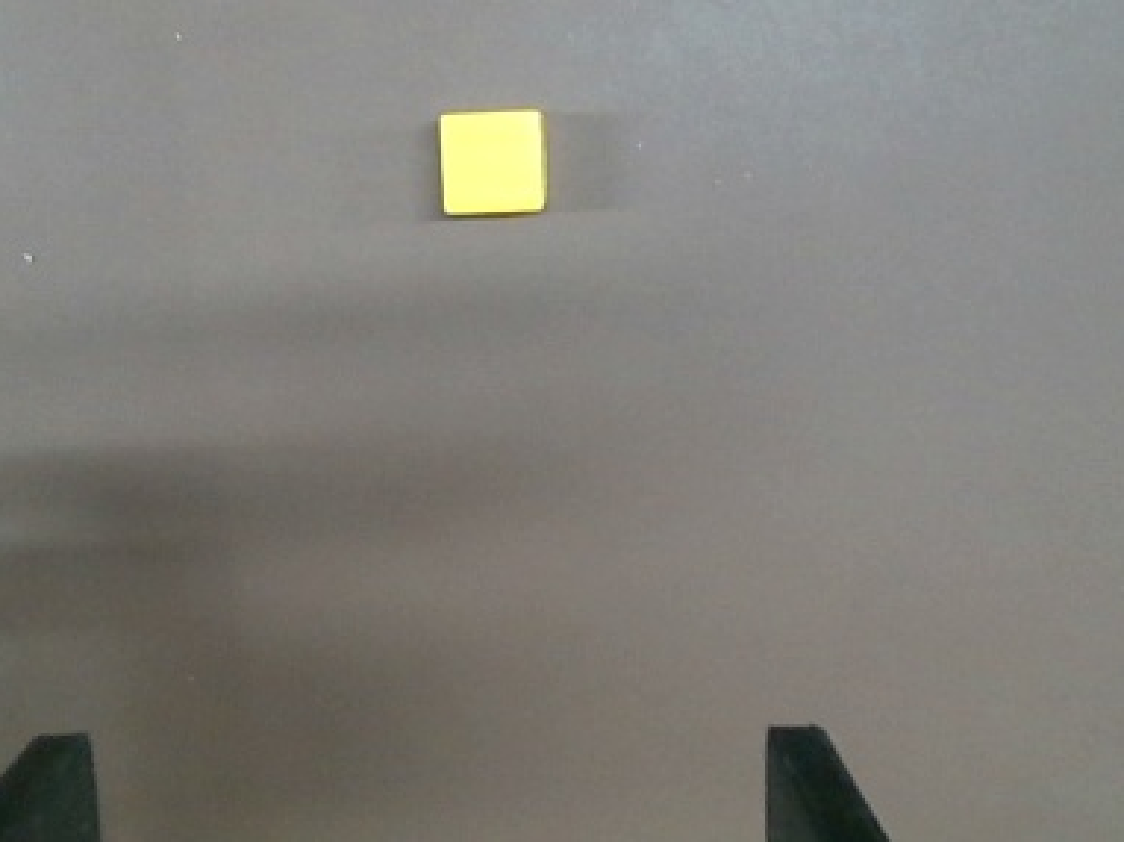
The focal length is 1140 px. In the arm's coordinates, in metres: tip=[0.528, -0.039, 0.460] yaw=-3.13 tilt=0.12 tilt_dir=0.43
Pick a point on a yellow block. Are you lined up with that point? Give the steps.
Yellow block: at (489, 145)
Where the gripper would land: (572, 301)
Gap right in the image ≈ -0.041 m
Gap up in the image ≈ 0.085 m
Image right, in the arm's axes = (cos(yaw), sin(yaw)) = (cos(-3.13), sin(-3.13)) = (-1.000, -0.012)
Image up, in the arm's axes = (-sin(yaw), cos(yaw)) = (0.012, -1.000)
Move = gap right × image right + gap up × image up = -0.041 × (-1.000, -0.012) + 0.085 × (0.012, -1.000) = (0.042, -0.085) m
New position = tip + move = (0.528, -0.039) + (0.042, -0.085) = (0.570, -0.124) m
Length of the move = √(0.042² + (-0.085)²) = 0.095 m
Lined up (within 0.02 m)? 0.095 ≥ 0.02, so no
